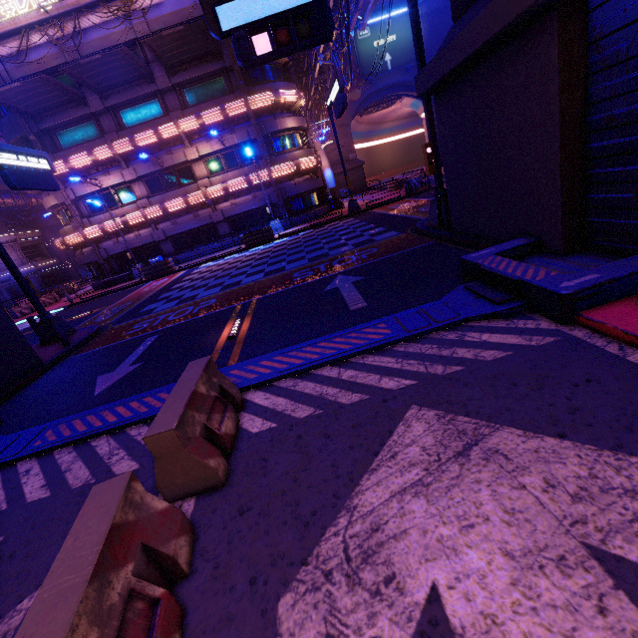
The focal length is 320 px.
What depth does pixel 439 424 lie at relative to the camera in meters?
3.11

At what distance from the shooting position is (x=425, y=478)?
263 centimetres

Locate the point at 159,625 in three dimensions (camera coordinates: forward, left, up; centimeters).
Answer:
(197, 99, -189)

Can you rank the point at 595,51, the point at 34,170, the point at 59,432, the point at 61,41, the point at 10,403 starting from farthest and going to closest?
the point at 61,41 → the point at 34,170 → the point at 10,403 → the point at 59,432 → the point at 595,51

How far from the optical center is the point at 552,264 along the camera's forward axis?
5.12 m

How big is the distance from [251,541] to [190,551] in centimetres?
54

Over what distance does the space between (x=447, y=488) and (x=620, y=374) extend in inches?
81.6

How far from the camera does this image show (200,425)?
3365mm

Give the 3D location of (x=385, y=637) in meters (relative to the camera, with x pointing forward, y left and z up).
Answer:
(1.81, -0.38, -1.81)

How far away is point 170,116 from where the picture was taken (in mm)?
22984

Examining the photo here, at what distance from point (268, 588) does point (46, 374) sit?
9822 millimetres

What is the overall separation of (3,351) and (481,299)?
11.2 m

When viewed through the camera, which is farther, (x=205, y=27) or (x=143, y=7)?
(x=143, y=7)

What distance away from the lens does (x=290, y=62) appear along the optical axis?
24969mm

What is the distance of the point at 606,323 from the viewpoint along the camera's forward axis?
352cm

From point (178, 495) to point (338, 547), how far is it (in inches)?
69.3

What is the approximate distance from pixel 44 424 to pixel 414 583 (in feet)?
21.7

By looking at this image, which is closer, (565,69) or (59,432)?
(565,69)

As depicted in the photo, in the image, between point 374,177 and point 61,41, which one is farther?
point 374,177

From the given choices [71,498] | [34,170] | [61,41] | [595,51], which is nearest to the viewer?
[71,498]

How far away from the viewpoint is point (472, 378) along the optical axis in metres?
3.56

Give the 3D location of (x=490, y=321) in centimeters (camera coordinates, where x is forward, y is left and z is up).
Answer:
(452, -244, -4)

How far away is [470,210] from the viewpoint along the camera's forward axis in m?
7.70
